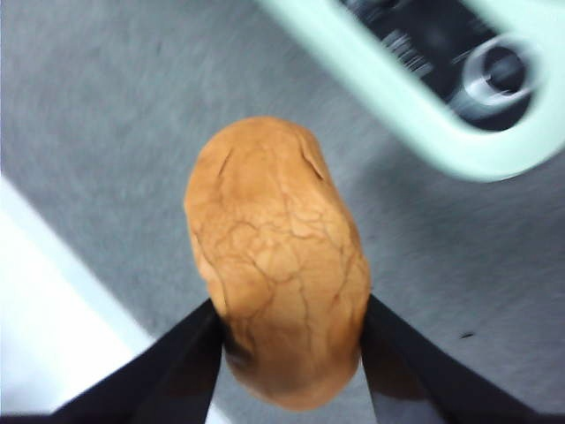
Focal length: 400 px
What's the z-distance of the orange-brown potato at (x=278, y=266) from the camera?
The camera is separated from the orange-brown potato at (x=278, y=266) by 100 mm.

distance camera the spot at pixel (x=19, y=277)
Looking through the camera, the spot at pixel (x=19, y=277) is about 282 mm away.

